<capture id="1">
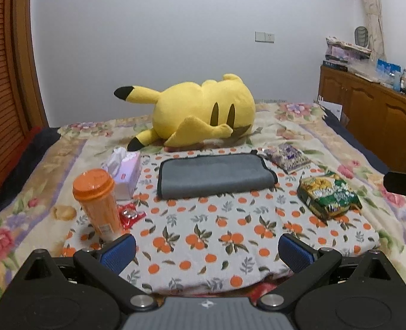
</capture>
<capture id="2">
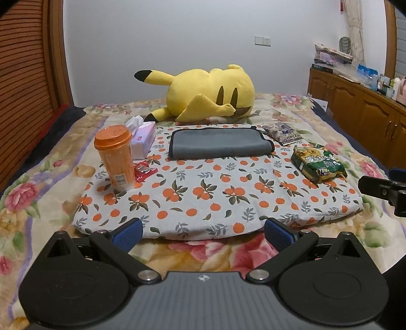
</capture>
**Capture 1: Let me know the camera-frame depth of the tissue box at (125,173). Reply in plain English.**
Measured from the camera, the tissue box at (125,173) is 52.6 centimeters away.

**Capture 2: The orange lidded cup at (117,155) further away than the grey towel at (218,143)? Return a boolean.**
false

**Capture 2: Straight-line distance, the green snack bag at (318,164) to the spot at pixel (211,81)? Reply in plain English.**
The distance of the green snack bag at (318,164) from the spot at pixel (211,81) is about 54.5 centimeters.

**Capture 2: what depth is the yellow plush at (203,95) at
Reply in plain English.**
From the look of it, the yellow plush at (203,95) is 64.8 centimeters from the camera.

